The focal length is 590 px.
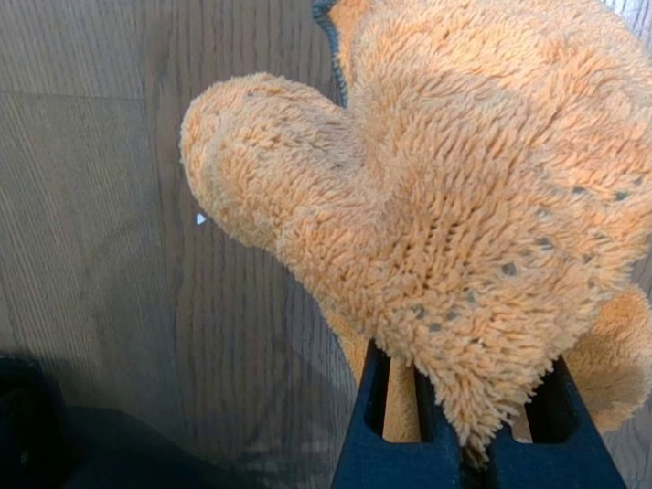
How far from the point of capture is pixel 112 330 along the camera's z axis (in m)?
0.498

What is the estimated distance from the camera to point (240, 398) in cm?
50.8

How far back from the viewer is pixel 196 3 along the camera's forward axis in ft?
1.301

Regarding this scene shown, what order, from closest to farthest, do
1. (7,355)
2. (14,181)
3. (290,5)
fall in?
(290,5) < (14,181) < (7,355)

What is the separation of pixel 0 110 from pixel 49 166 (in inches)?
1.85

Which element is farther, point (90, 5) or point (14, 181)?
point (14, 181)

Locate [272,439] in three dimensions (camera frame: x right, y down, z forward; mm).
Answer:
(-48, 172, 520)

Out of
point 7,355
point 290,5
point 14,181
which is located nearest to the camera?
point 290,5

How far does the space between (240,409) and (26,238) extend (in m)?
0.215

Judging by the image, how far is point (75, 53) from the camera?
0.418m

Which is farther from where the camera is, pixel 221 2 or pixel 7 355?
pixel 7 355

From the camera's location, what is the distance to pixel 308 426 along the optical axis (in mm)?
511

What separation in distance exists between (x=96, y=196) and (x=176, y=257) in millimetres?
71

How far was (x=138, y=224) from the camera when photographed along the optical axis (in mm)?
459

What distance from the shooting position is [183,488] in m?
0.468

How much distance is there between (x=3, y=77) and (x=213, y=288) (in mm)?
200

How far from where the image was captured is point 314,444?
518 mm

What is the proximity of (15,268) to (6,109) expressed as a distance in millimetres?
124

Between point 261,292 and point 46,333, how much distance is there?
185mm

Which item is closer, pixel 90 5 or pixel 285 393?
pixel 90 5

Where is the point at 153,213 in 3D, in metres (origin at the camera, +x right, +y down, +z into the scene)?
(-0.127, -0.023, 0.455)

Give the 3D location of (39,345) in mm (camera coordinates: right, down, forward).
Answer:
(-236, 84, 511)

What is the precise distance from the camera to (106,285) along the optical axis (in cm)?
48.2
